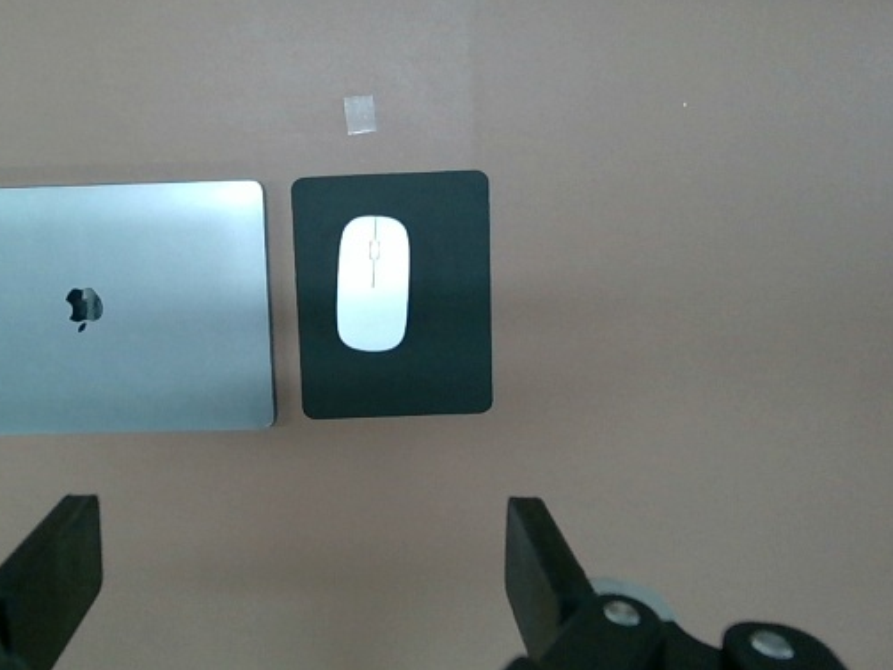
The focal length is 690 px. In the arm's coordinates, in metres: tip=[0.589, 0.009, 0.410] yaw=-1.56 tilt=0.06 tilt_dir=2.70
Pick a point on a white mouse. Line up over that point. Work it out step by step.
White mouse: pixel (371, 306)
Where the gripper would land: (349, 255)
Offset right in the picture: about 0.019 m
Offset up in the picture: about -0.044 m
Picture right, in the arm's axes = (cos(yaw), sin(yaw)) = (cos(-1.56), sin(-1.56)) = (0.011, -1.000)
Picture up, in the arm's axes = (-sin(yaw), cos(yaw)) = (1.000, 0.011)
Move = offset right * picture right + offset up * picture up = 0.019 * (0.011, -1.000) + (-0.044) * (1.000, 0.011) = (-0.044, -0.019) m
Goal = tip + move = (0.589, 0.009) + (-0.044, -0.019) = (0.545, -0.010) m
Length of the move = sqrt((-0.044)^2 + (-0.019)^2) = 0.048 m
Lined up to begin with (within 0.02 m)? 0.048 >= 0.02, so no
